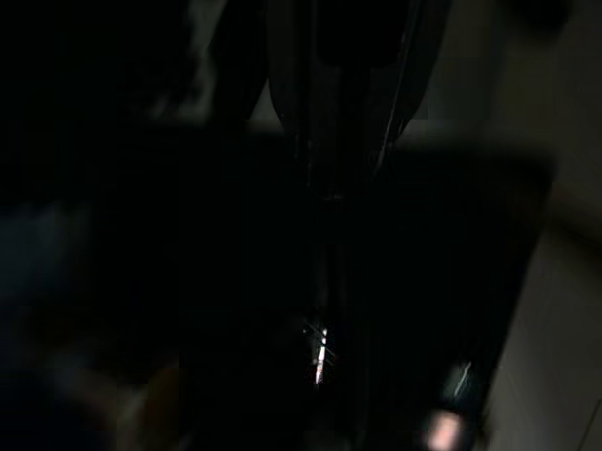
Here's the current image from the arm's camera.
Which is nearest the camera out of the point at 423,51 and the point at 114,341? The point at 423,51.
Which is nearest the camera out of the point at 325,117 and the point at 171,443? The point at 325,117.
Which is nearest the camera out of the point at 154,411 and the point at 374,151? The point at 374,151.
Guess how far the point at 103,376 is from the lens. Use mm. Approximately 799 millimetres.
